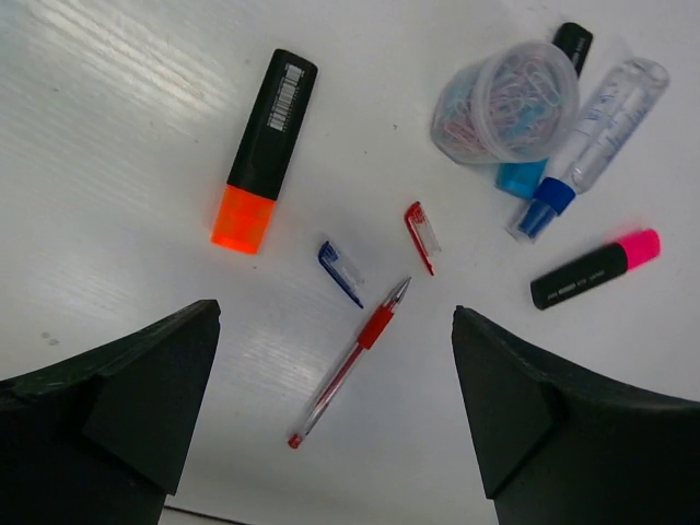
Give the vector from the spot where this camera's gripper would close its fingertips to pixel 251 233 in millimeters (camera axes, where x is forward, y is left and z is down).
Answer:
(78, 46, -34)

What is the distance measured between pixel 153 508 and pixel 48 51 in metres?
0.201

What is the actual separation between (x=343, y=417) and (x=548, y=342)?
170 mm

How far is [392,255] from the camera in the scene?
273 mm

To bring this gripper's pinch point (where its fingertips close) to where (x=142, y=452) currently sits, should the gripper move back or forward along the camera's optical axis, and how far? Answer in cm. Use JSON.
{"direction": "back", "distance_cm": 5.2}

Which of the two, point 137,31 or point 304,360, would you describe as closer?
point 137,31

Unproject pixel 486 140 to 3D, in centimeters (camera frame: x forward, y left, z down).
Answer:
(21.7, -6.9, -6.4)

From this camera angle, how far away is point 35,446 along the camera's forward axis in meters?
0.065

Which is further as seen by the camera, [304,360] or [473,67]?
[304,360]

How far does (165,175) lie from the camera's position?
22.2 centimetres

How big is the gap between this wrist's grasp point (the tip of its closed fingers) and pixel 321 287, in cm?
11.6

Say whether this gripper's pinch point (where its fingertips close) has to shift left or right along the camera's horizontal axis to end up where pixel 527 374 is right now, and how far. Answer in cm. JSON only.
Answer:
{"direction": "right", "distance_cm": 4.1}

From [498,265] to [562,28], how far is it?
0.152 metres

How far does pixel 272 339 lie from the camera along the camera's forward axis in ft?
0.868

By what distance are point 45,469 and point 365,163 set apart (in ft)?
0.701

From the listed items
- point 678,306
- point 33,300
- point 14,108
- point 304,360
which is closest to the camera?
point 14,108

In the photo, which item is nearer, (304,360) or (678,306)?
(304,360)

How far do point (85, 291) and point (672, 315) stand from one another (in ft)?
1.459

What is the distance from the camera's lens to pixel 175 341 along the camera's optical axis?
115 millimetres

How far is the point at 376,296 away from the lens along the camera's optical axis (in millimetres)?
278

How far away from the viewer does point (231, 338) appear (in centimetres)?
25.7

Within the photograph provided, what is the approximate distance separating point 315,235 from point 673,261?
30.3 centimetres

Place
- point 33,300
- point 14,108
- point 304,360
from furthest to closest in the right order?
point 304,360 → point 33,300 → point 14,108

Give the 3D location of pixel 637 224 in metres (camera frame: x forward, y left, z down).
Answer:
(0.328, -0.221, -0.032)

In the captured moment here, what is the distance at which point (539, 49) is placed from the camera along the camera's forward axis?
0.209m

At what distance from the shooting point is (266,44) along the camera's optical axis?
0.716ft

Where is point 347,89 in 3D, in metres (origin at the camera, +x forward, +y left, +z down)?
(0.236, 0.002, -0.098)
